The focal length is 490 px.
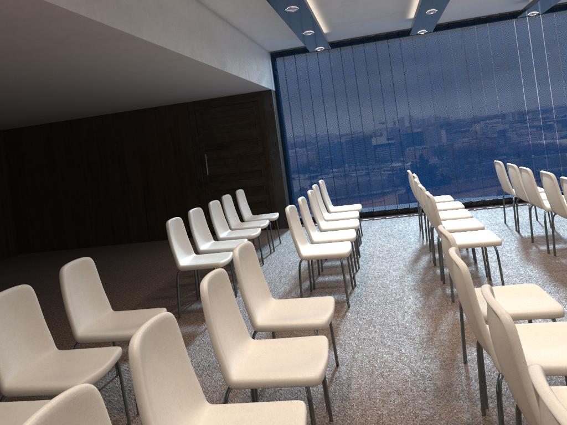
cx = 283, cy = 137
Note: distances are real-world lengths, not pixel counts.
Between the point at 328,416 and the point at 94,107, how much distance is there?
6447mm

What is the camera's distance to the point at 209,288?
7.66 ft

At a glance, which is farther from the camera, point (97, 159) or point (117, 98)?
point (97, 159)

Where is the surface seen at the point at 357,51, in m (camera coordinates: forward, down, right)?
(8.47, -1.51, 1.29)

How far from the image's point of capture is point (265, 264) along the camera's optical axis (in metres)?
6.16

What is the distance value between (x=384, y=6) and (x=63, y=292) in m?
5.26

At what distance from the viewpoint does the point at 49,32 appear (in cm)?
335

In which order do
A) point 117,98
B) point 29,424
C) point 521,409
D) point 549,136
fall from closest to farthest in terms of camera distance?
point 29,424, point 521,409, point 117,98, point 549,136

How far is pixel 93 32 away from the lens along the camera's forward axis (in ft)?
11.4

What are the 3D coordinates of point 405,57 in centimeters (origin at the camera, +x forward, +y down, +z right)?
(831, -138, 208)

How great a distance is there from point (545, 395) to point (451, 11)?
7.14m

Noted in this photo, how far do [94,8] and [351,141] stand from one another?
5.92 meters

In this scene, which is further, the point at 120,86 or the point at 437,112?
the point at 437,112

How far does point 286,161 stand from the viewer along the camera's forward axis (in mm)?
8716

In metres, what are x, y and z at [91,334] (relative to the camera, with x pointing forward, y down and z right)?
(3.01, 1.22, -1.19)

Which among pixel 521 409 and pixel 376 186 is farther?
pixel 376 186

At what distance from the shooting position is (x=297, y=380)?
212 cm

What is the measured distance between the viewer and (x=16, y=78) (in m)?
4.76

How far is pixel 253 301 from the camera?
3.00 metres

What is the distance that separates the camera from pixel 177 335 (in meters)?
1.96

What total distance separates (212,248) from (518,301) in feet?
10.6

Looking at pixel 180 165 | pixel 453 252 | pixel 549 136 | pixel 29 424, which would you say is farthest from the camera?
pixel 180 165

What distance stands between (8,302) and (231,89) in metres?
5.47
